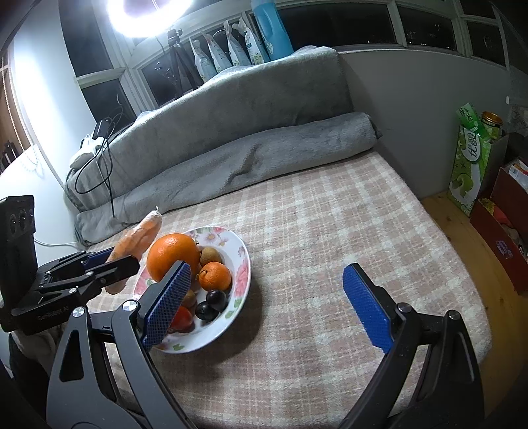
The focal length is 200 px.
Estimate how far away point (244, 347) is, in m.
0.165
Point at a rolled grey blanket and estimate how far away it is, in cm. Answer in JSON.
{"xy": [247, 158], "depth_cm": 35.8}
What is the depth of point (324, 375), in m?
0.124
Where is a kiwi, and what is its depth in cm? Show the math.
Location: (211, 255)
Edge pixels: (200, 257), (220, 253)
Size in the image = sqrt((220 - 200)^2 + (257 - 253)^2) = 20 px
True size ≈ 2.5 cm
Depth = focal length * true size / size in the image = 200 * 2.5 / 20 = 25.0 cm
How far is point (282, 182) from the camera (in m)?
0.350
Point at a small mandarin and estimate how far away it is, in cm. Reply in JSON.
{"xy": [216, 276], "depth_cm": 20.5}
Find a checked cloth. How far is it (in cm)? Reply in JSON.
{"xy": [330, 238], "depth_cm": 23.5}
